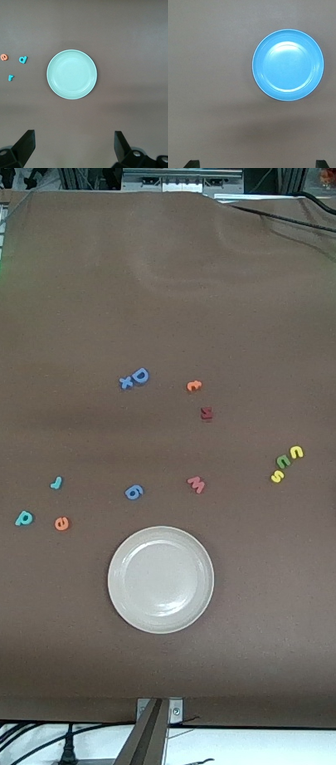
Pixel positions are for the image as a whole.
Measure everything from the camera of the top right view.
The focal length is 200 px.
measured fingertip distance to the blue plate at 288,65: 16.6 inches
